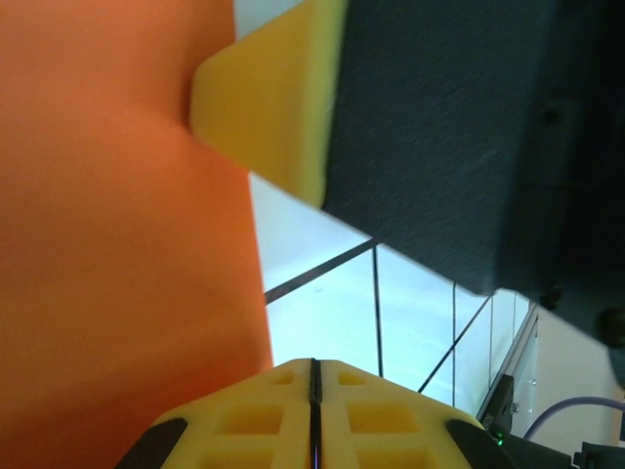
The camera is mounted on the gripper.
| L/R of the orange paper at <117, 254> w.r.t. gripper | left |
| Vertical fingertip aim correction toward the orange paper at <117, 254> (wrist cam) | up |
